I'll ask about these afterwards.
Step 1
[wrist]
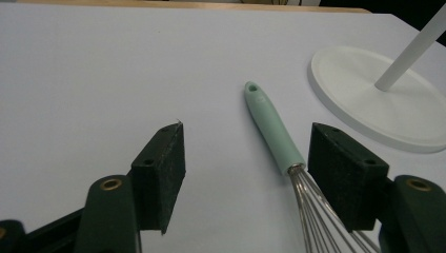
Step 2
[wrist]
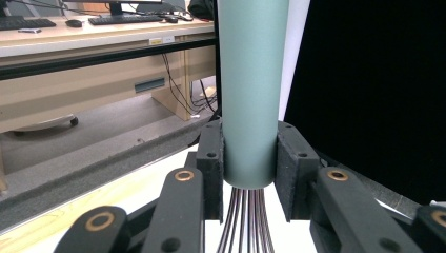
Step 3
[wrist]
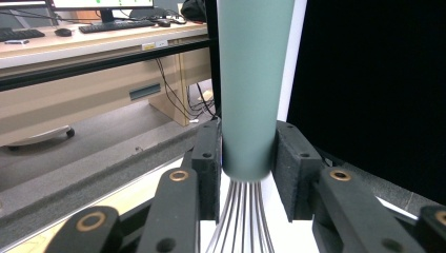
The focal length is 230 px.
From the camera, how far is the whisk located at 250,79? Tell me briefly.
About 80 mm.
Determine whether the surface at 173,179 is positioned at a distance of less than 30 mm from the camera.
no
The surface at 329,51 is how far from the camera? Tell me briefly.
About 794 mm.
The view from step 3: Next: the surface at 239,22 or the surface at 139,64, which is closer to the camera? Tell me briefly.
The surface at 239,22 is nearer.
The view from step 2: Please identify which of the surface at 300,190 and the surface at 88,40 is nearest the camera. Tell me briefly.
It's the surface at 300,190.
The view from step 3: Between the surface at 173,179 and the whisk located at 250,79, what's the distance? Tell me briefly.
Around 42 mm.
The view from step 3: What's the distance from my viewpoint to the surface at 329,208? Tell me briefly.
That's 63 mm.
